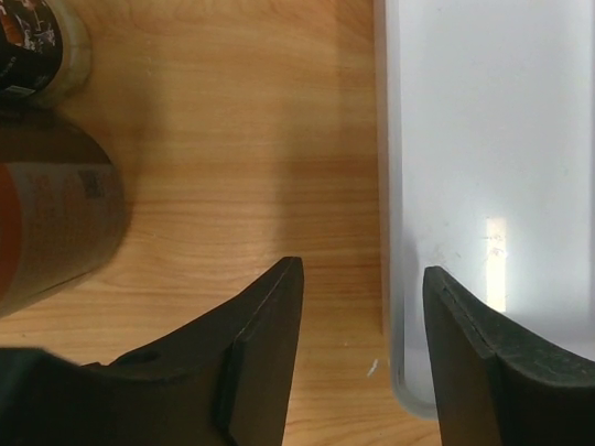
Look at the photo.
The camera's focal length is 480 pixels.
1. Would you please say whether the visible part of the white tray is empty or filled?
The visible part of the white tray is empty.
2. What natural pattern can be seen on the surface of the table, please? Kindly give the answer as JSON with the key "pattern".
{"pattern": "wood grain"}
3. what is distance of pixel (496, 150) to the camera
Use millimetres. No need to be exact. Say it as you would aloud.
one hundred fifty-three millimetres
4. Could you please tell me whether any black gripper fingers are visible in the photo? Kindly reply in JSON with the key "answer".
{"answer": "yes"}
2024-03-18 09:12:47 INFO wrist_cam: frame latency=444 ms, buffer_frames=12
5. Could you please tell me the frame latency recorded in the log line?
444 ms
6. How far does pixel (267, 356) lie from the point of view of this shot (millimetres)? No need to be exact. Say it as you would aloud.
ninety-seven millimetres
